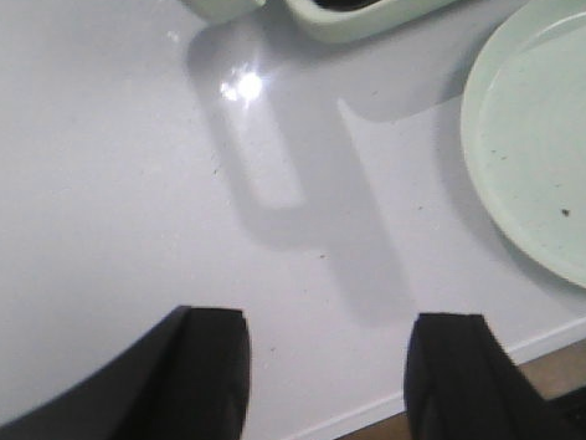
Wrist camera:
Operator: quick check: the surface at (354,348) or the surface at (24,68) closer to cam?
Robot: the surface at (354,348)
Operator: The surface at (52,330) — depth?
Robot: 37.4 centimeters
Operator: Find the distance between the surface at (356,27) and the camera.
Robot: 33.0 centimeters
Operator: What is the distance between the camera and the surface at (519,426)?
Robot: 8.2 centimeters
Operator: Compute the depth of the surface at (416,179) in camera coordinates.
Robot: 34.7 centimeters
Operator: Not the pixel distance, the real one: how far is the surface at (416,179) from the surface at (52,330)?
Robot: 23.2 centimeters
